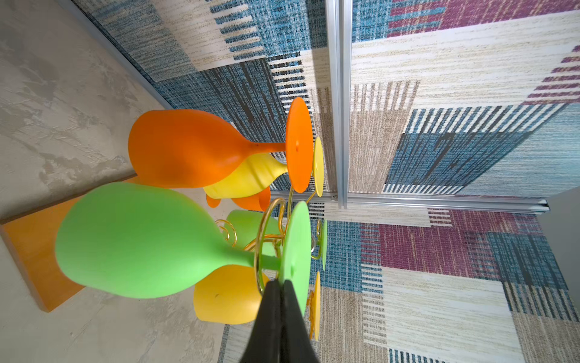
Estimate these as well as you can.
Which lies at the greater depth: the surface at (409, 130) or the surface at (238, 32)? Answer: the surface at (409, 130)
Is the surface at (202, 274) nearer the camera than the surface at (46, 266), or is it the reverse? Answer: the surface at (202, 274)
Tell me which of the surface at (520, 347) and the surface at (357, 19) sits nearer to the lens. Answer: the surface at (357, 19)
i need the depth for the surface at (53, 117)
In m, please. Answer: 0.28 meters
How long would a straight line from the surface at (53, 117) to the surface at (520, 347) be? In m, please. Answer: 1.05 meters
